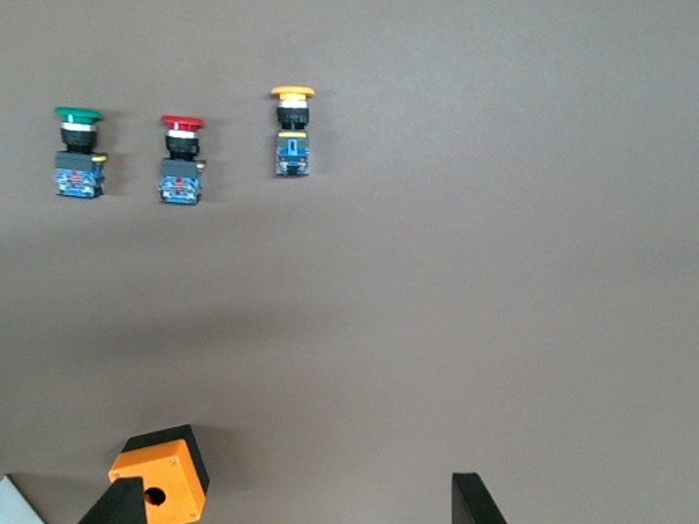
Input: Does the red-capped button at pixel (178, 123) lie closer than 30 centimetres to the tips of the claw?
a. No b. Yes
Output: a.
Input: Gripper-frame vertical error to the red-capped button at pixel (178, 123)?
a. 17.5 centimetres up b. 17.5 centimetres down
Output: a.
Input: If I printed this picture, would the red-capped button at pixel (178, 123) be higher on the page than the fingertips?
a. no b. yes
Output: b.
